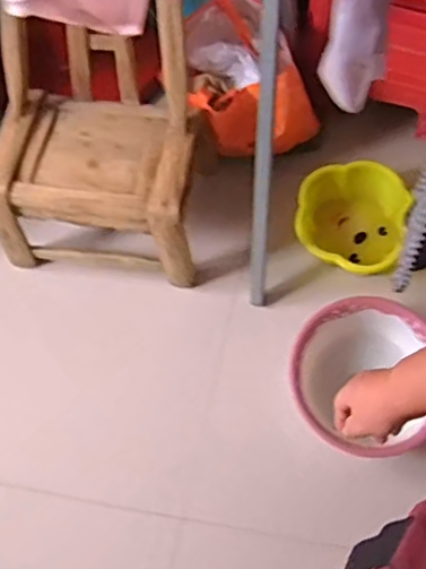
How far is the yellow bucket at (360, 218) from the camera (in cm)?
144.5
